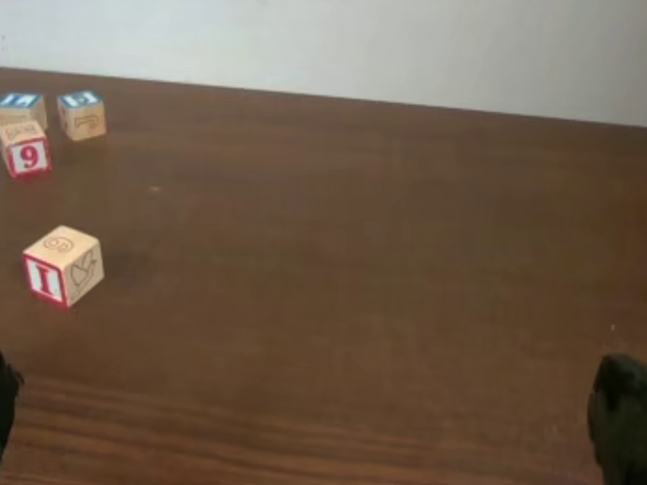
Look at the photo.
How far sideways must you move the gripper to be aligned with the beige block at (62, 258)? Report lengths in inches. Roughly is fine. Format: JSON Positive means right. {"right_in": -5}
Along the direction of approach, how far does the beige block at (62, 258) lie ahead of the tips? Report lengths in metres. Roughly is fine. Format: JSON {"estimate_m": 0.21}
